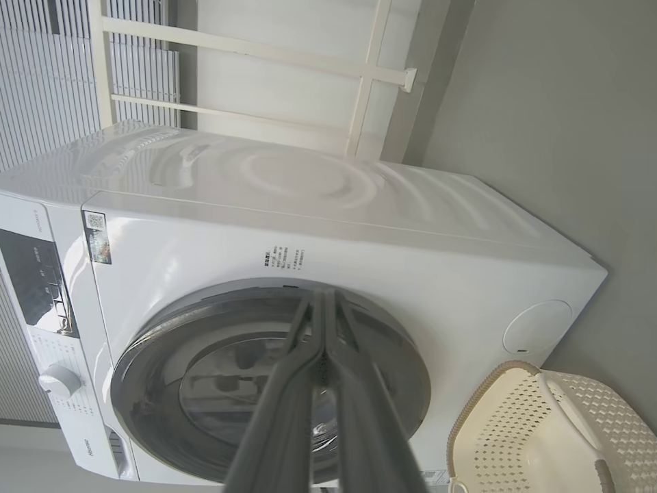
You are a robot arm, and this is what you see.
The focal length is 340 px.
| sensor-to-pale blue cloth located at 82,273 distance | Not found. |
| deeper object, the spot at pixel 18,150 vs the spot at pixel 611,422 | The spot at pixel 18,150. |
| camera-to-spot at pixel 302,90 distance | 1290 millimeters. |
